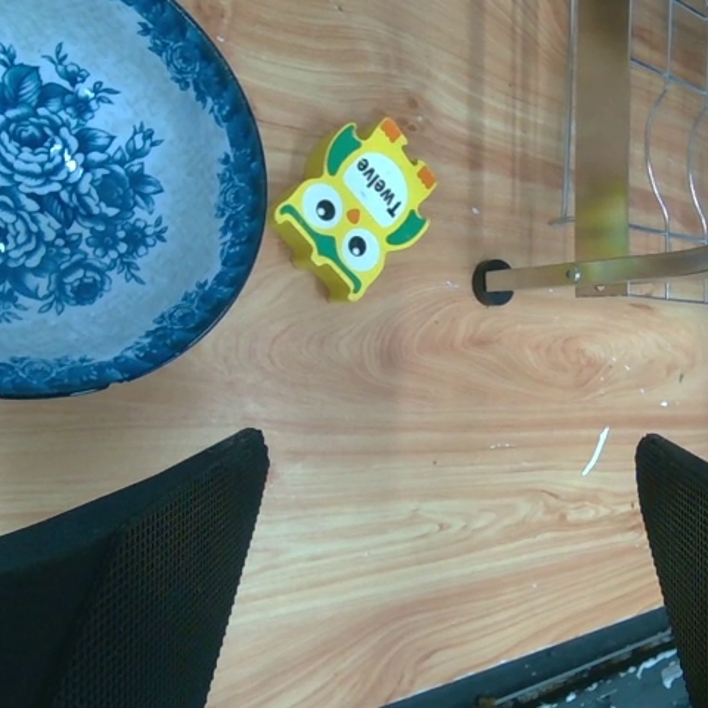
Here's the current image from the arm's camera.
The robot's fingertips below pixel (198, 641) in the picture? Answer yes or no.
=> No.
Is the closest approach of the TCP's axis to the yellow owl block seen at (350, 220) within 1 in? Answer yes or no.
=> No.
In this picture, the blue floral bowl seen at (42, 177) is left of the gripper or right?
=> Left, as far as I can tell.
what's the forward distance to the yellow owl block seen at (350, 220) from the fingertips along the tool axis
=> Around 12.3 cm forward.
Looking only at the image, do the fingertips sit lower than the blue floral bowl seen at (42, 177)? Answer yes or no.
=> Yes.
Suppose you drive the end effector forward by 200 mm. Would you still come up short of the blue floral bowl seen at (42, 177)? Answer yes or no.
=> No.
